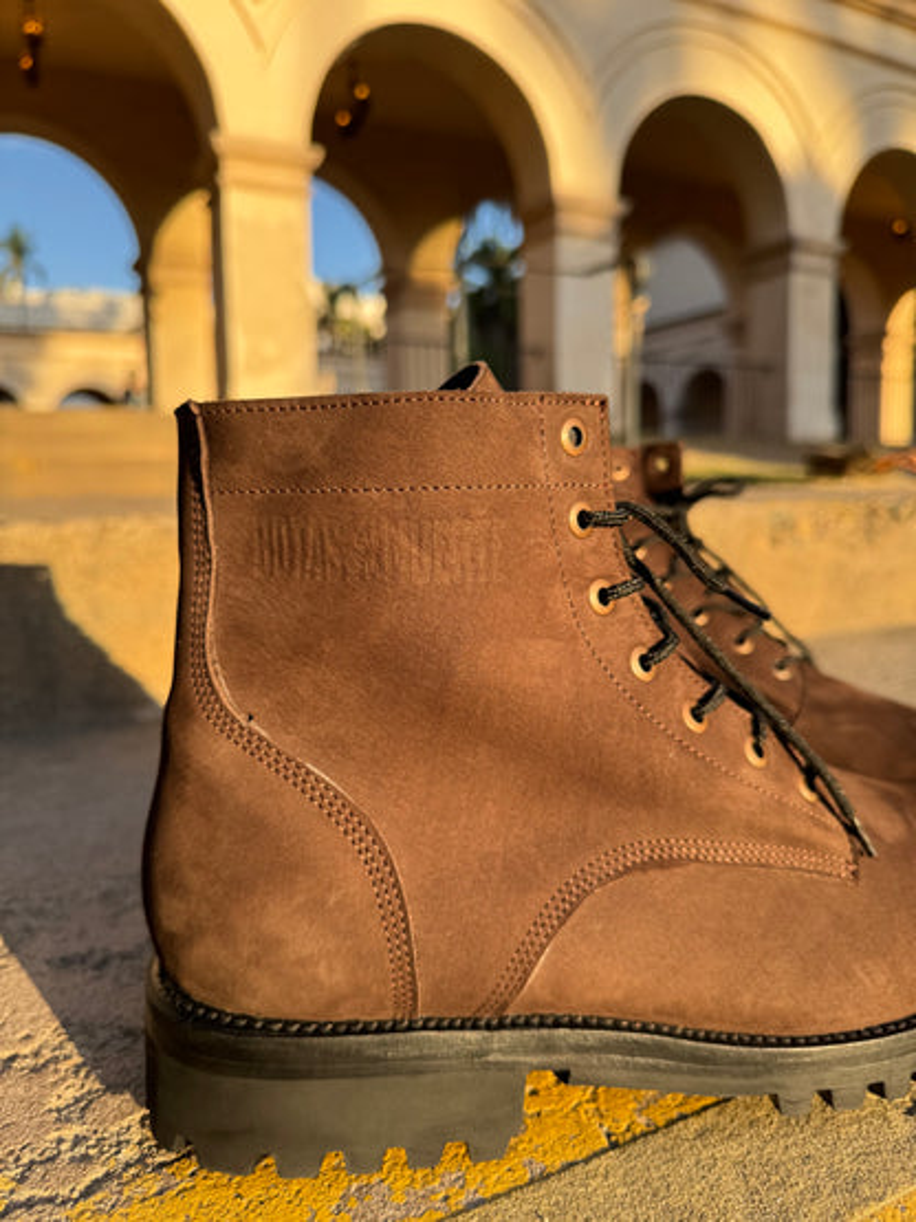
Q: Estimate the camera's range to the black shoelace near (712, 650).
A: 32.0 cm
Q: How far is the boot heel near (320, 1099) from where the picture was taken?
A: 26.7 cm
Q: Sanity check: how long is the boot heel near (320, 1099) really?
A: 8.4 cm
